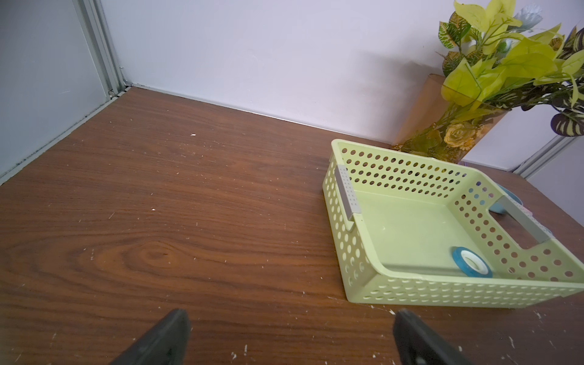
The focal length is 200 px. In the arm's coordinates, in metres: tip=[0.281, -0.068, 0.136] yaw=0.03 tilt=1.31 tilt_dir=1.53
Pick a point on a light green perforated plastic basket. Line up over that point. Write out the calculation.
Light green perforated plastic basket: pixel (408, 206)
Spot straight below the gripper: below the picture
Error right in the picture ≈ 0.257 m
Error up in the picture ≈ 0.237 m
Picture right, in the arm's axes = (cos(yaw), sin(yaw)) = (cos(0.03), sin(0.03)) = (1.000, 0.030)
Picture up, in the arm's axes = (-sin(yaw), cos(yaw)) = (-0.030, 1.000)
Move = error right × picture right + error up × picture up = 0.257 × (1.000, 0.030) + 0.237 × (-0.030, 1.000) = (0.250, 0.245) m
New position = tip + move = (0.281, -0.068) + (0.250, 0.245) = (0.531, 0.177) m
Distance to move = √(0.250² + 0.245²) = 0.350 m
Lined up to begin with (within 0.02 m)? 0.350 ≥ 0.02, so no
